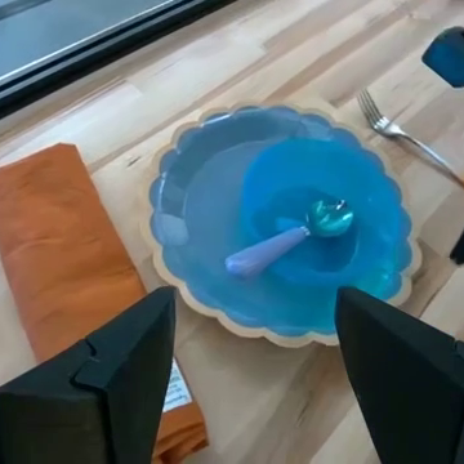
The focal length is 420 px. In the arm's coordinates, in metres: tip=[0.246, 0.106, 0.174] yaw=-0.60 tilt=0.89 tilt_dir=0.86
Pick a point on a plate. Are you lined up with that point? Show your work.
Plate: pixel (276, 307)
Going straight down, the gripper lands at: (203, 412)
Offset right in the image ~ 0.051 m
Offset up in the image ~ 0.071 m
Image right, in the arm's axes = (cos(yaw), sin(yaw)) = (cos(-0.60), sin(-0.60)) = (0.825, -0.565)
Image up, in the arm's axes = (-sin(yaw), cos(yaw)) = (0.565, 0.825)
Move = offset right * image right + offset up * image up = 0.051 * (0.825, -0.565) + 0.071 * (0.565, 0.825) = (0.082, 0.030) m
New position = tip + move = (0.246, 0.106) + (0.082, 0.030) = (0.328, 0.136) m
Length of the move = sqrt(0.082**2 + 0.030**2) = 0.087 m
Lined up (within 0.02 m)? 0.087 >= 0.02, so no
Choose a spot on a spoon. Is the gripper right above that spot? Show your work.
Spoon: pixel (330, 217)
Going straight down, the gripper lands at: (203, 412)
Offset right in the image ~ 0.097 m
Offset up in the image ~ 0.147 m
Image right, in the arm's axes = (cos(yaw), sin(yaw)) = (cos(-0.60), sin(-0.60)) = (0.825, -0.565)
Image up, in the arm's axes = (-sin(yaw), cos(yaw)) = (0.565, 0.825)
Move = offset right * image right + offset up * image up = 0.097 * (0.825, -0.565) + 0.147 * (0.565, 0.825) = (0.163, 0.066) m
New position = tip + move = (0.246, 0.106) + (0.163, 0.066) = (0.409, 0.172) m
Length of the move = sqrt(0.163**2 + 0.066**2) = 0.176 m
Lined up (within 0.02 m)? 0.176 >= 0.02, so no
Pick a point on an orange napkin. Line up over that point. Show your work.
Orange napkin: pixel (75, 284)
Going straight down, the gripper lands at: (203, 412)
Offset right in the image ~ -0.089 m
Offset up in the image ~ 0.074 m
Image right, in the arm's axes = (cos(yaw), sin(yaw)) = (cos(-0.60), sin(-0.60)) = (0.825, -0.565)
Image up, in the arm's axes = (-sin(yaw), cos(yaw)) = (0.565, 0.825)
Move = offset right * image right + offset up * image up = -0.089 * (0.825, -0.565) + 0.074 * (0.565, 0.825) = (-0.032, 0.111) m
New position = tip + move = (0.246, 0.106) + (-0.032, 0.111) = (0.214, 0.217) m
Length of the move = sqrt((-0.032)**2 + 0.111**2) = 0.116 m
Lined up already (within 0.02 m)? 0.116 >= 0.02, so no
